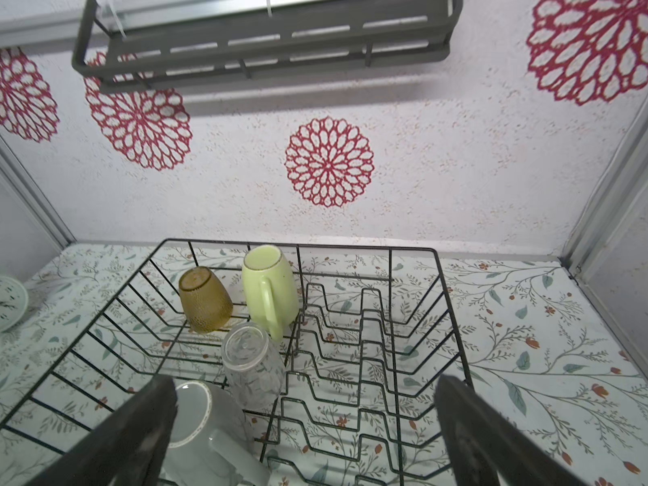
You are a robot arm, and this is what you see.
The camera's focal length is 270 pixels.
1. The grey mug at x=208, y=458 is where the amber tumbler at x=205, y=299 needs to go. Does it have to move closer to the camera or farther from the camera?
closer
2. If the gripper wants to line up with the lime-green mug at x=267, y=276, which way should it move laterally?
left
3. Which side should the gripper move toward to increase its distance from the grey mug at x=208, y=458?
right
